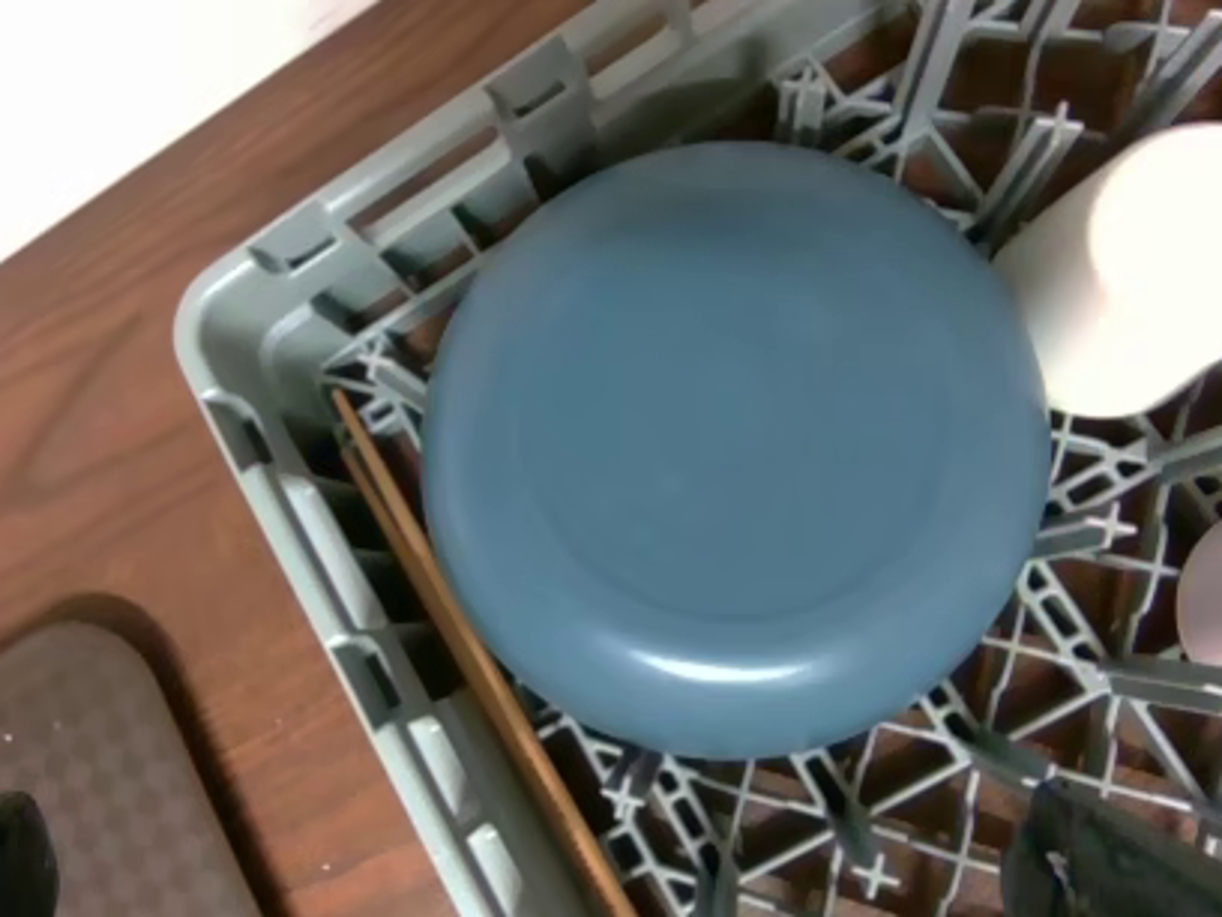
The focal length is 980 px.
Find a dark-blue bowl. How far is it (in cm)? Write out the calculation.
Pixel: (741, 433)
Edges: (426, 451), (1046, 451)
Span in the image = 1046 − 426 = 620 px
True span ≈ 17.8 cm
Depth = focal length × true span / span in the image = 980 × 17.8 / 620 = 28.1 cm
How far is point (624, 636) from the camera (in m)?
0.277
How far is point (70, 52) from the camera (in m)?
0.384
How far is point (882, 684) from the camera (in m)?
0.275
